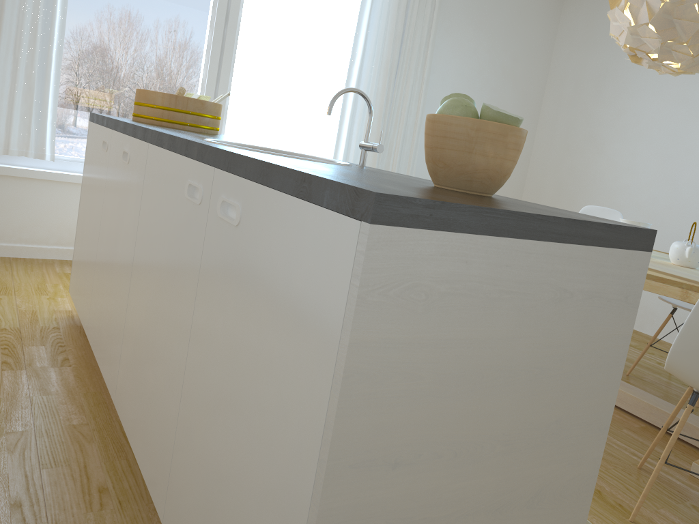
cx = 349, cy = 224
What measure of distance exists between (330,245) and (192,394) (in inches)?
24.1

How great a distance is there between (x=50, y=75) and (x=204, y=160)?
105 inches

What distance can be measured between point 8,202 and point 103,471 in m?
2.45

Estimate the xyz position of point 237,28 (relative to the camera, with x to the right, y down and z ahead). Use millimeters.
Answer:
(-767, -1333, 4129)

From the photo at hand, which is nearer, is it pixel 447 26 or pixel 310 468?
pixel 310 468

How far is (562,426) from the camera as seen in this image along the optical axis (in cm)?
103

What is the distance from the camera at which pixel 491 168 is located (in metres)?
1.15

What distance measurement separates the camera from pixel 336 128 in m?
4.69

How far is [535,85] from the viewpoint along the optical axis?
18.2ft

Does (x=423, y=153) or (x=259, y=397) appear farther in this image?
(x=423, y=153)

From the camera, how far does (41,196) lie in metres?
3.65

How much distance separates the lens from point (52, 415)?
192 centimetres

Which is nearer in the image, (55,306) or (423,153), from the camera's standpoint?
(55,306)

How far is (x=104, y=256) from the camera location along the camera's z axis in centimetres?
219

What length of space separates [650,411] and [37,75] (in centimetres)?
366

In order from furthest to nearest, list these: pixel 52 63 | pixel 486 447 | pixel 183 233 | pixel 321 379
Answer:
pixel 52 63 > pixel 183 233 > pixel 486 447 > pixel 321 379

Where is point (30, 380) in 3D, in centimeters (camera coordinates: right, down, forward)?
(-112, 55, 213)

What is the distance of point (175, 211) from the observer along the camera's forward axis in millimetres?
1463

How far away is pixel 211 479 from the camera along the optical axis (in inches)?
44.1

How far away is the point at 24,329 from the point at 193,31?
227 cm

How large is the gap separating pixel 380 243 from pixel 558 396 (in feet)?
1.57

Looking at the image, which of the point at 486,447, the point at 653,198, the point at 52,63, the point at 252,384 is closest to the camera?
the point at 486,447

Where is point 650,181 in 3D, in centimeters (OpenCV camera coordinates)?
(232, -33, 467)
